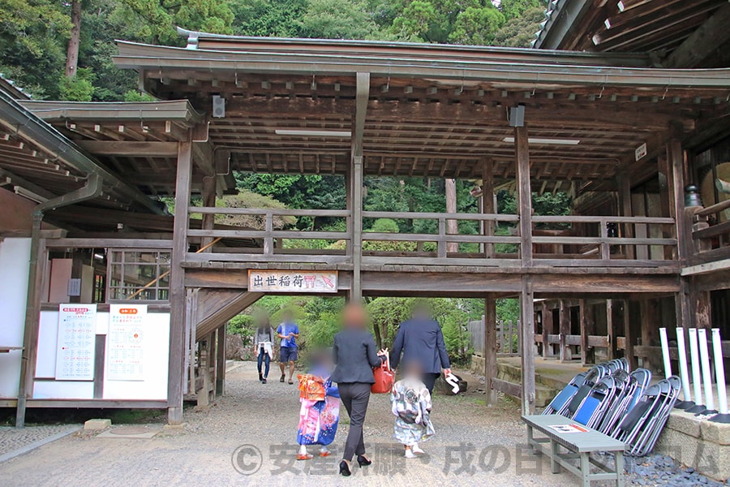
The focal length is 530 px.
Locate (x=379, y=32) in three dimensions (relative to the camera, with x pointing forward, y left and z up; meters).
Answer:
(30.59, -0.82, 12.17)

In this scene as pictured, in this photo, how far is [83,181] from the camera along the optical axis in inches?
326

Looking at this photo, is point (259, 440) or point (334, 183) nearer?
point (259, 440)

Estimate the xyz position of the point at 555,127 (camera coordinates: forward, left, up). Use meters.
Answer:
(9.01, -3.22, 1.96)

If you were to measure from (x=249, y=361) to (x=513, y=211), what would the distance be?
52.2 feet

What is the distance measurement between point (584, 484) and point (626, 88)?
18.3 ft

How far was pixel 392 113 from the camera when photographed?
27.1 feet

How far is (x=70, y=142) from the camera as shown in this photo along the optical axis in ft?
23.7

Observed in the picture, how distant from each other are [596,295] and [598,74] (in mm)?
4101

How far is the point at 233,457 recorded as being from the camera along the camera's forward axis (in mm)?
5891

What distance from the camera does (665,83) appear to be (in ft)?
24.3

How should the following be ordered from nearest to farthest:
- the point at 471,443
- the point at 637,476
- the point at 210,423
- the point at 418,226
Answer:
the point at 637,476 < the point at 471,443 < the point at 210,423 < the point at 418,226

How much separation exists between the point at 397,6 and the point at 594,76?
26694 mm

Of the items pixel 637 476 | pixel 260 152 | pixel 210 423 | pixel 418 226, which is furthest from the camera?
pixel 418 226

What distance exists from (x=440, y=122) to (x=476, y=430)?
489cm

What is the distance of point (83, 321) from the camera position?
7707 mm

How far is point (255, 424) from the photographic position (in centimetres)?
786

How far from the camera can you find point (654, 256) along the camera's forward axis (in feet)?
37.5

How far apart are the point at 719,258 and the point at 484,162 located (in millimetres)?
4318

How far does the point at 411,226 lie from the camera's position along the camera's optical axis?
27.1 meters

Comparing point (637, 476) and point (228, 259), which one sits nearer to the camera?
point (637, 476)

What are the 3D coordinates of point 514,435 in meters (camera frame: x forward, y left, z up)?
(7.20, -2.03, -2.60)

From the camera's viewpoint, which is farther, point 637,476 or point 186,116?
point 186,116
